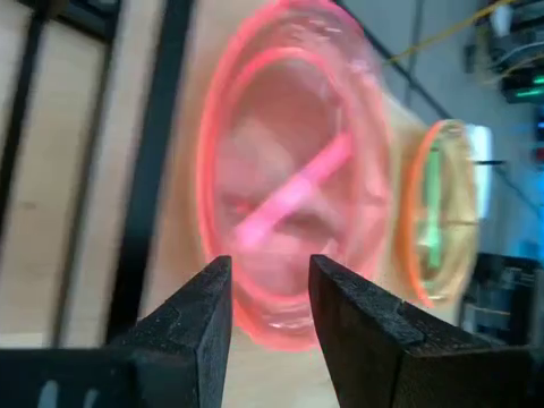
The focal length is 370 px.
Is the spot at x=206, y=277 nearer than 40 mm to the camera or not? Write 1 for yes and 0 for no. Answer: 0
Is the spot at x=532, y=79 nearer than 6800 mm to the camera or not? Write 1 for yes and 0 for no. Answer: 1
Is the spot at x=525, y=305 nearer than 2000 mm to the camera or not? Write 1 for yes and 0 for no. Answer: 1
